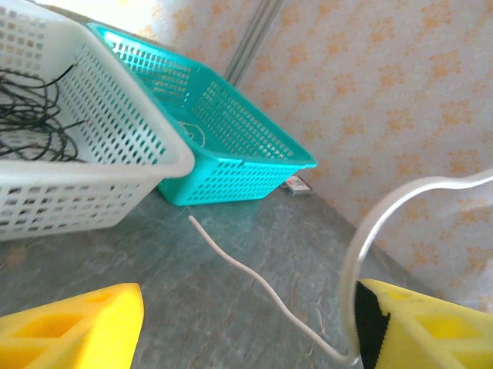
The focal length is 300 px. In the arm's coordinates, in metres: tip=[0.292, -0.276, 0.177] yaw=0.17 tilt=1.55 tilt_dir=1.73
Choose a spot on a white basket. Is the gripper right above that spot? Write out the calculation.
White basket: pixel (93, 154)
Where the gripper would land: below the image
Gap right in the image ~ -0.131 m
Gap up in the image ~ 0.262 m
Image right, in the arm's axes = (cos(yaw), sin(yaw)) = (cos(0.17), sin(0.17)) = (0.986, 0.169)
Image up, in the arm's axes = (-sin(yaw), cos(yaw)) = (-0.169, 0.986)
Move = gap right * image right + gap up * image up = -0.131 * (0.986, 0.169) + 0.262 * (-0.169, 0.986) = (-0.173, 0.236) m
Goal = tip + move = (0.292, -0.276) + (-0.173, 0.236) = (0.119, -0.040) m
Length of the move = sqrt((-0.173)**2 + 0.236**2) = 0.293 m
Lined up (within 0.02 m)? 0.293 >= 0.02, so no
